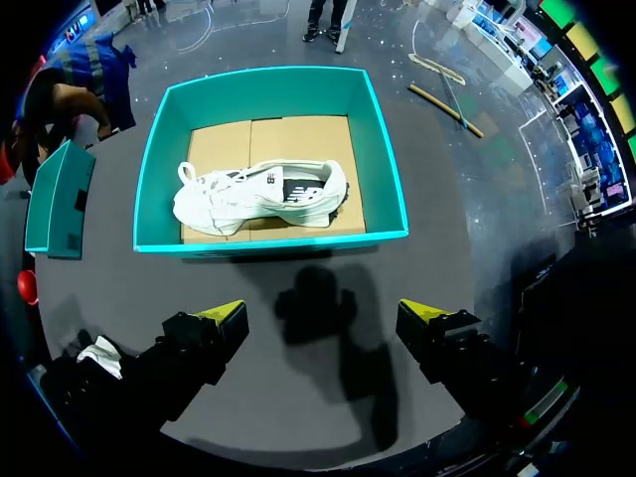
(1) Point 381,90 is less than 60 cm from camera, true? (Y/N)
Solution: N
